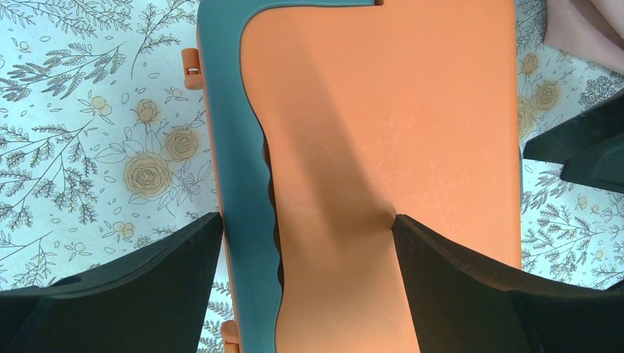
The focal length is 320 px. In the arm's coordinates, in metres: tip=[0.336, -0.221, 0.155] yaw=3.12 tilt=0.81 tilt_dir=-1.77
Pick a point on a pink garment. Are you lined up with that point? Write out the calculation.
Pink garment: pixel (586, 21)
Where the gripper would land if lowered vertically: (309, 219)
Gap right in the picture ≈ 0.304 m
Gap up in the picture ≈ 0.165 m
Picture right, in the arm's axes = (cos(yaw), sin(yaw)) = (cos(3.12), sin(3.12)) = (-1.000, 0.022)
Picture up, in the arm's axes = (-sin(yaw), cos(yaw)) = (-0.022, -1.000)
Move = gap right * picture right + gap up * picture up = 0.304 * (-1.000, 0.022) + 0.165 * (-0.022, -1.000) = (-0.308, -0.158) m
New position = tip + move = (0.336, -0.221) + (-0.308, -0.158) = (0.028, -0.379) m
Distance to move = sqrt((-0.308)^2 + (-0.158)^2) = 0.346 m
Lined up (within 0.02 m)? 0.346 >= 0.02, so no
